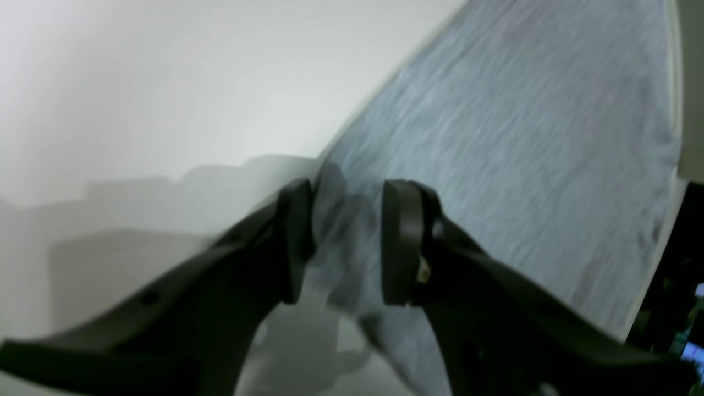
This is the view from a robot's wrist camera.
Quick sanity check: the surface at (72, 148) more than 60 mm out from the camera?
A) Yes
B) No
A
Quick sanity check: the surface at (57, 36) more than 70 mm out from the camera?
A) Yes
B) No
A
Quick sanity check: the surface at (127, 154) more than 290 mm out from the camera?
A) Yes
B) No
B
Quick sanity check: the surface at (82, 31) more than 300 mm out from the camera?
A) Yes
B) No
B
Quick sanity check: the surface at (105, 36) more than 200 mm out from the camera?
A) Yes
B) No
B
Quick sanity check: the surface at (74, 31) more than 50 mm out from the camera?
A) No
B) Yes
B
